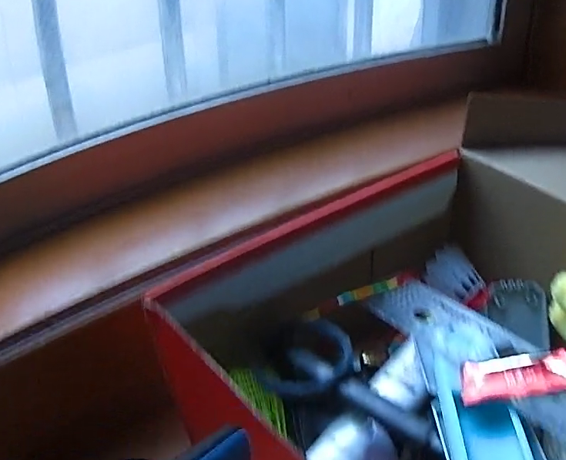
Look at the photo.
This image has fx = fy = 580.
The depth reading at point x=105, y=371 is 339 millimetres.
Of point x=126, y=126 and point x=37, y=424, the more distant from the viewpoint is point x=126, y=126.
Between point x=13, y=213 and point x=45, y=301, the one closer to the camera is point x=45, y=301.
